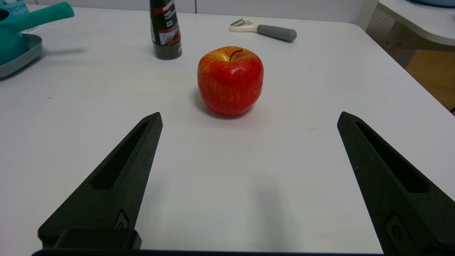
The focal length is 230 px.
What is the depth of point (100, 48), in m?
0.41
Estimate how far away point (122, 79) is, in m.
0.34
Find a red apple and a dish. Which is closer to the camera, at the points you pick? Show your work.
Red apple: pixel (230, 80), depth: about 24.0 cm
Dish: pixel (19, 59), depth: about 33.2 cm
Depths: 24.0 < 33.2
Answer: red apple
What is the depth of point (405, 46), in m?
0.76
